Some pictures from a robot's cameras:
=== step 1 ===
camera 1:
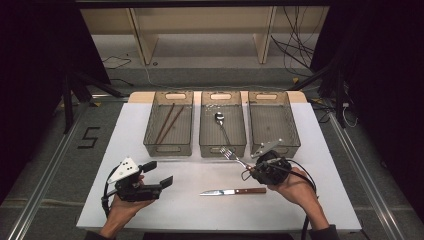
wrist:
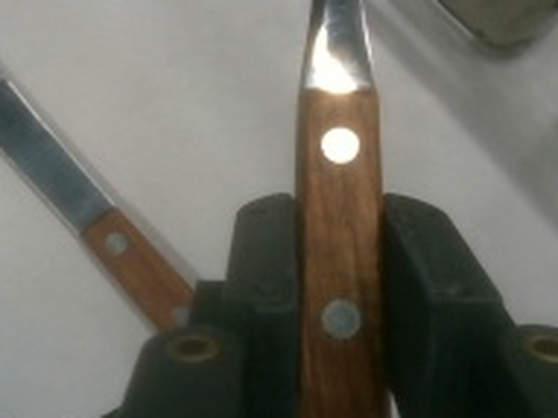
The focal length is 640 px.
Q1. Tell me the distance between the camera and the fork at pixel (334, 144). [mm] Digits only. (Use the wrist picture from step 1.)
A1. 85

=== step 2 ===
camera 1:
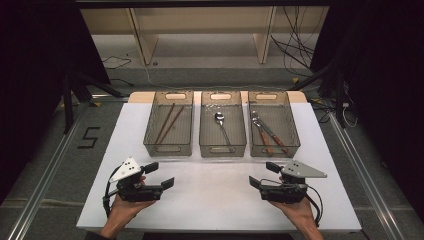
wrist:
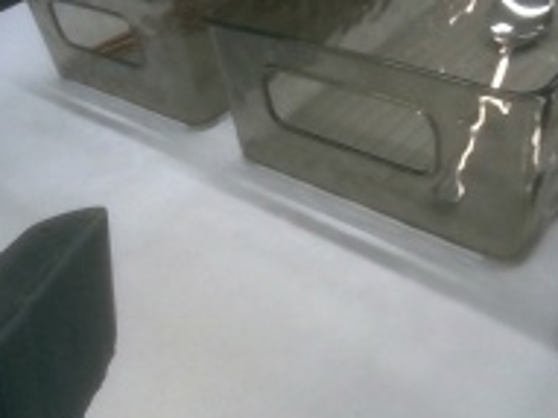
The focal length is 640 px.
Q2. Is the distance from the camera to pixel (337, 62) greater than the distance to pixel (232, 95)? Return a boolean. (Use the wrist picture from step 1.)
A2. false

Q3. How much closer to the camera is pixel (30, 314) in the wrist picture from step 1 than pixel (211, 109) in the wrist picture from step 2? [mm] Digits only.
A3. 169

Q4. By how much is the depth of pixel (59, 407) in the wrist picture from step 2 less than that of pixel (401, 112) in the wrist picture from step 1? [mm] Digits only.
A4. 122

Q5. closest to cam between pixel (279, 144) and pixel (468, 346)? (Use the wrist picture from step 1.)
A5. pixel (468, 346)

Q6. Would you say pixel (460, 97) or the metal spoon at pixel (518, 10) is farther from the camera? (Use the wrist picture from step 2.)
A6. metal spoon at pixel (518, 10)

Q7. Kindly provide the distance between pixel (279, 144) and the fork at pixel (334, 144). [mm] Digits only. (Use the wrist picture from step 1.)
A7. 108

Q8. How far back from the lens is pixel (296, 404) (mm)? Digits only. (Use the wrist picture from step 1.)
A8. 74

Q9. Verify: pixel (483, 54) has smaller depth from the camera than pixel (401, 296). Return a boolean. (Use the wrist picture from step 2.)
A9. false

